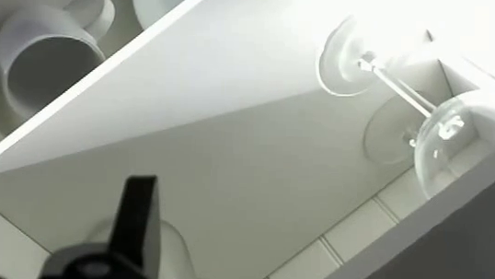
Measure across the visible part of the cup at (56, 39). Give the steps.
True size ≈ 12.8 cm
Edge pixels: (0, 81), (109, 0)
Apparent size = sqrt((109 - 0)^2 + (81 - 0)^2) = 136 px
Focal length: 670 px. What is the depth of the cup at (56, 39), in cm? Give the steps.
Depth = focal length * true size / apparent size = 670 * 12.8 / 136 = 63.1 cm
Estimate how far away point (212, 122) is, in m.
0.518
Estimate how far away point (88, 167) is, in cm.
49.6
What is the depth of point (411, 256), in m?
0.269
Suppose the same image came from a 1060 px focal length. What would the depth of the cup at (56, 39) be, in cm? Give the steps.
Depth = focal length * true size / apparent size = 1060 * 12.8 / 136 = 99.8 cm
